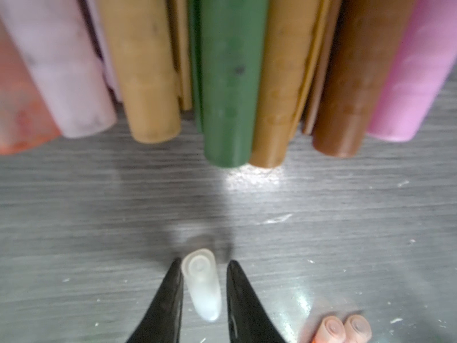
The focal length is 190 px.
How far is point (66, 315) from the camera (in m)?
0.107
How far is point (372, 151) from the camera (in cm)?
7.5
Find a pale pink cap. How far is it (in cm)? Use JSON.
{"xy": [357, 326], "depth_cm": 15.2}
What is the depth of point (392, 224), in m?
0.101
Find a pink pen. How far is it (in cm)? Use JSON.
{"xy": [45, 25], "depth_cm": 3.5}
